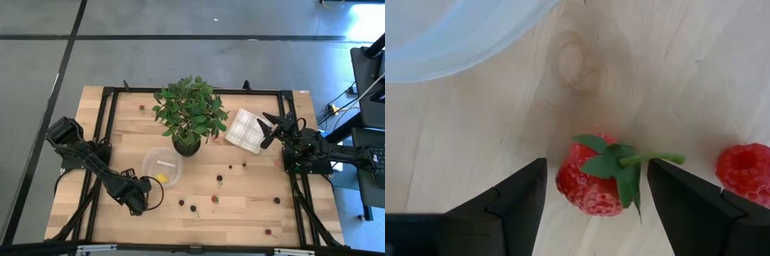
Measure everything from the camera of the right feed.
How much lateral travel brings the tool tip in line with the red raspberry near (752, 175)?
Right 5.9 cm.
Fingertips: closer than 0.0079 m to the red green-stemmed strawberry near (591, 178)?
No.
